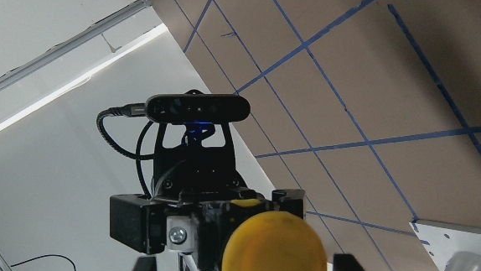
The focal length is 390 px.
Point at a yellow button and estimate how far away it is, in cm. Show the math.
Location: (275, 257)
Opposite edges: (222, 268), (326, 268)
Apparent size = 326 - 222 = 104 px
True size ≈ 3.6 cm
Depth = focal length × true size / apparent size = 390 × 3.6 / 104 = 13.5 cm
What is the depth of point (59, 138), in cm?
238.7
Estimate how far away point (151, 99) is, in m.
0.308
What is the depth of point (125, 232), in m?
0.237
